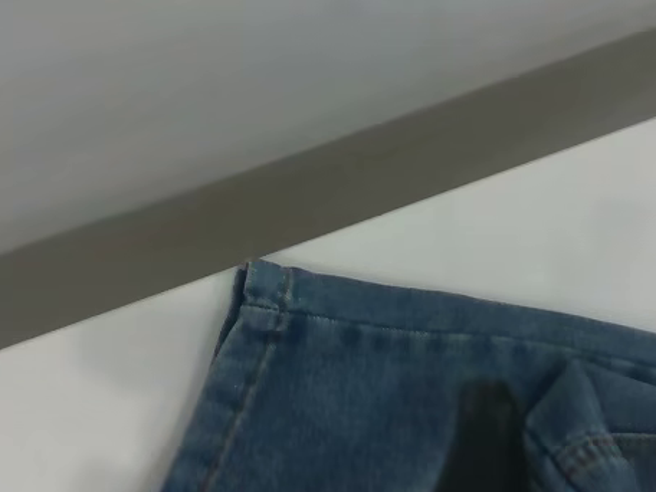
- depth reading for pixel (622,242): 399 millimeters
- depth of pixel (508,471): 99 millimeters
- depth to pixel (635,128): 413 millimeters
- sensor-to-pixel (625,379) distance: 372 millimeters
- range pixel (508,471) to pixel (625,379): 296 millimeters
